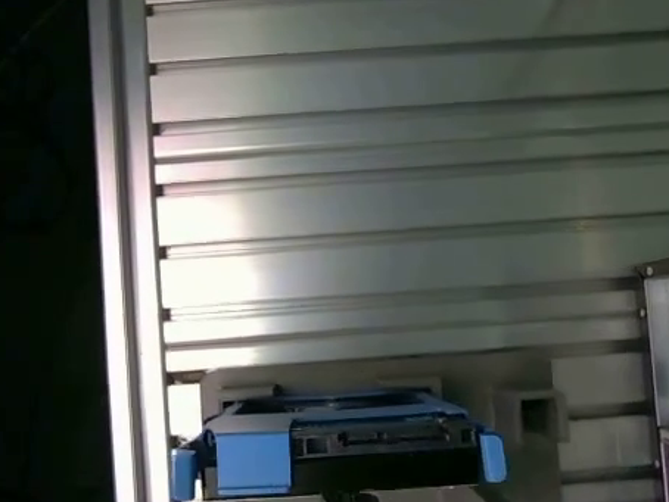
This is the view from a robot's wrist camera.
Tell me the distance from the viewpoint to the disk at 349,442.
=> 20.5 cm.
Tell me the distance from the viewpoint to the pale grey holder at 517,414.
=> 31.5 cm.
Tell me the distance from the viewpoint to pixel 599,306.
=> 37.2 cm.
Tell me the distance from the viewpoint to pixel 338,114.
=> 38.1 cm.
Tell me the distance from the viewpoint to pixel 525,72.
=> 38.9 cm.
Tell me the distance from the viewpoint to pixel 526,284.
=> 37.2 cm.
